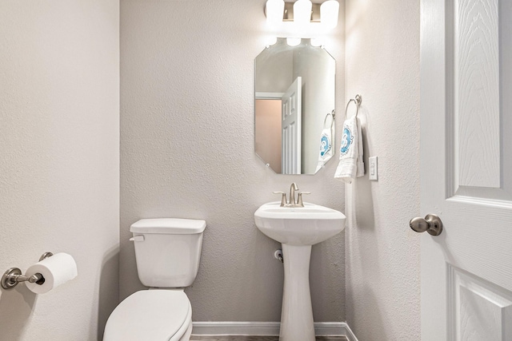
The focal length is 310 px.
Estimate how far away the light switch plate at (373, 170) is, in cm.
150.8
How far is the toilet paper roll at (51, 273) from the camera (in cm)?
101.9
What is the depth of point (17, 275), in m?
0.991
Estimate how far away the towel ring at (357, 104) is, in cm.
170.6
